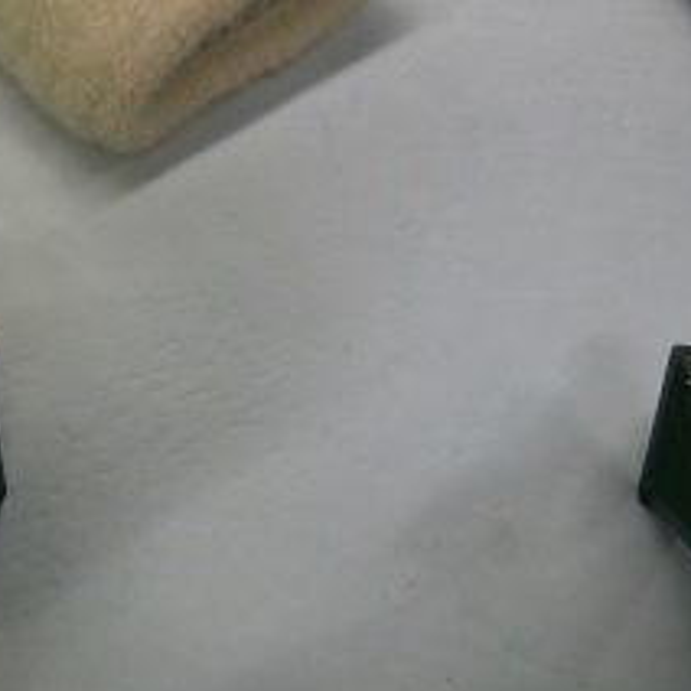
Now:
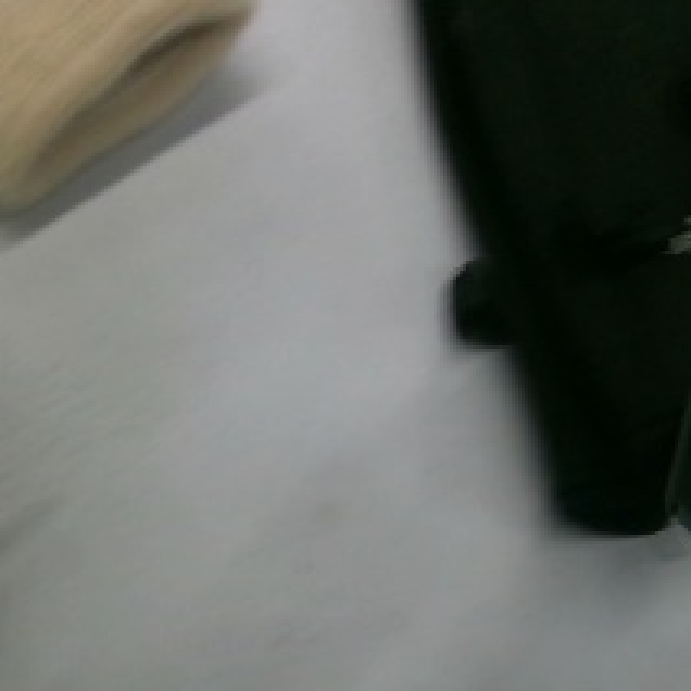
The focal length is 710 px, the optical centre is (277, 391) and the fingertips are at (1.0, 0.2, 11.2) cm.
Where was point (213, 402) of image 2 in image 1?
[358, 389]
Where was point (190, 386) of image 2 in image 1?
[330, 368]
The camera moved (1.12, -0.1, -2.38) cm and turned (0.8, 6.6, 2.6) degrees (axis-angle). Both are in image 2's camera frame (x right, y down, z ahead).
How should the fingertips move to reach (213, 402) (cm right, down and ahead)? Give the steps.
Match in image 1: (358, 389)
Lens distortion: small
With the camera's turn undone = (358, 389) rotated by (-0.8, -6.6, -2.6) degrees = (276, 397)
Shift in x = 276 - 213 = 63 px
Pixels from centre = 276 - 277 = -1 px
Depth = (focal length · move right - pixels from centre · move ahead) / shift = (710 · 1.12 - (-1) · (-2.38)) / 63 = (795.2 - 2.38) / 63 = 792.82 / 63 = 12.6 cm
Right of the camera = (x - centre x) · depth / focal length = (213 - 277) · 12.6 / 710 = -1.1 cm
Down from the camera = (y - centre y) · depth / focal length = (402 - 391) · 12.6 / 710 = 0.2 cm
Offset = (right, down, depth) - fingertips = (-1.1, 0.2, 12.6) - (1.0, 0.2, 11.2) = (-2.1, 0.0, 1.4) cm
Between the fingers? maybe
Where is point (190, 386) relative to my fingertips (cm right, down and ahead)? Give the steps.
Match in image 1: (330, 368)
Lens distortion: small
With the camera's turn undone = (330, 368) rotated by (-0.8, -6.6, -2.6) degrees = (247, 377)
Shift in x = 247 - 190 = 57 px
Pixels from centre = 247 - 277 = -30 px
Depth = (focal length · move right - pixels from centre · move ahead) / shift = (710 · 1.12 - (-30) · (-2.38)) / 57 = (795.2 - 71.4) / 57 = 723.8 / 57 = 12.7 cm
Right of the camera = (x - centre x) · depth / focal length = (190 - 277) · 12.7 / 710 = -1.6 cm
Down from the camera = (y - centre y) · depth / focal length = (386 - 391) · 12.7 / 710 = -0.1 cm
Offset = (right, down, depth) - fingertips = (-1.6, -0.1, 12.7) - (1.0, 0.2, 11.2) = (-2.6, -0.3, 1.5) cm
Between the fingers? no
